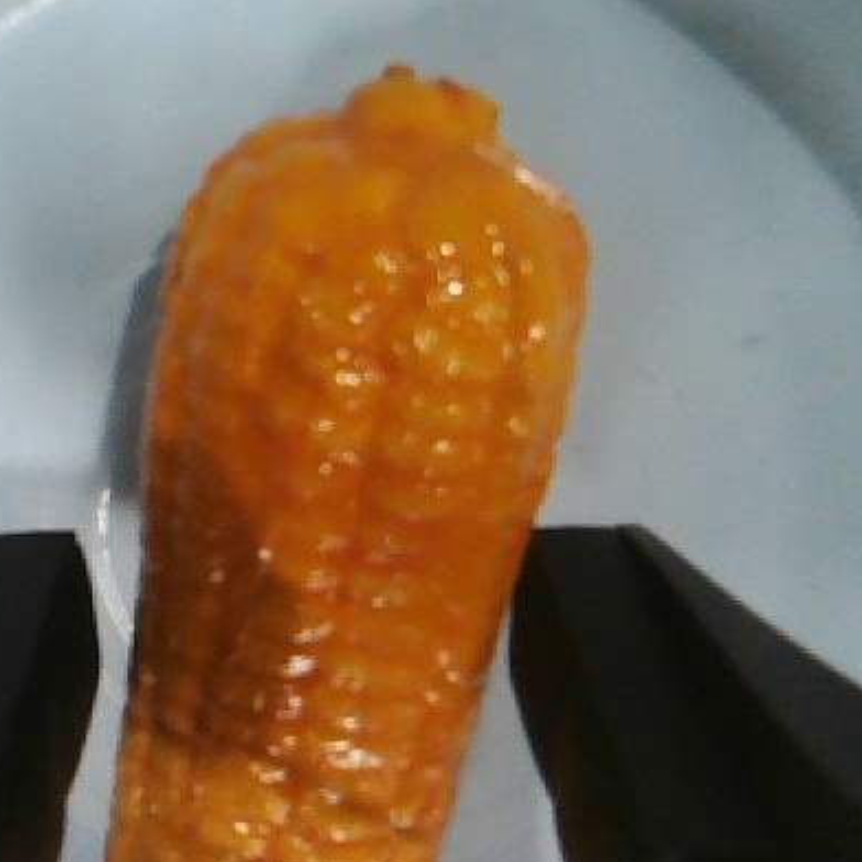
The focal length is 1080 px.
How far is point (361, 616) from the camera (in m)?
0.098
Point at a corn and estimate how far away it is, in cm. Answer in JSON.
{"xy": [363, 363], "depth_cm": 9.4}
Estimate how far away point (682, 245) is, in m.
0.131
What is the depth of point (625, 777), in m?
0.081
